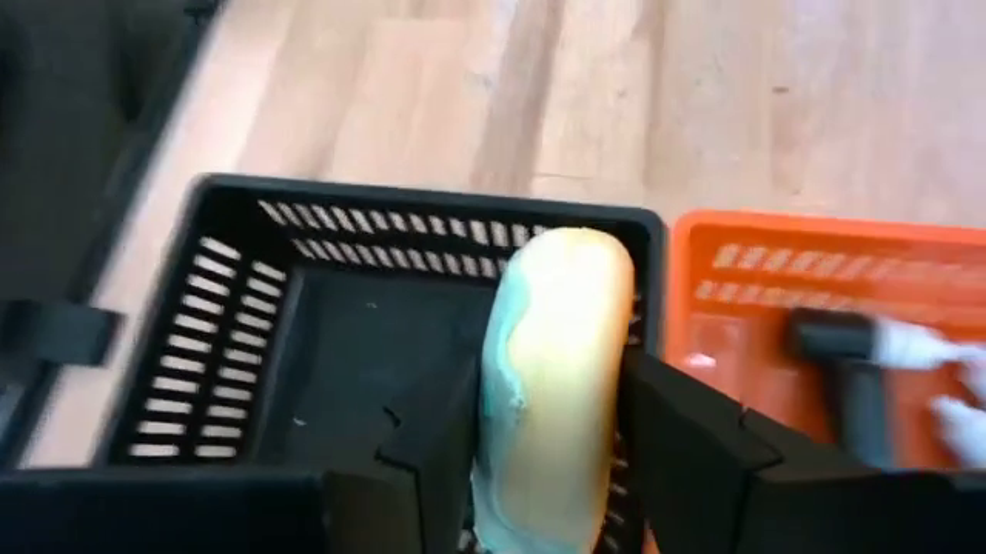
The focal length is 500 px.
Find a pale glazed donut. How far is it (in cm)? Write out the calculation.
Pixel: (558, 370)
Edges: (481, 383), (617, 401)
Size in the image = √((617 − 481)² + (401 − 383)²) = 137 px
Physical size ≈ 2.5 cm
Depth = focal length × physical size / size in the image = 500 × 2.5 / 137 = 9.1 cm
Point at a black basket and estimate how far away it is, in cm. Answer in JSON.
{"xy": [332, 347], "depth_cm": 19.8}
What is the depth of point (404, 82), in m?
0.232
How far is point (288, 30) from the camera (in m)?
0.252
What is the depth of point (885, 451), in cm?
14.2
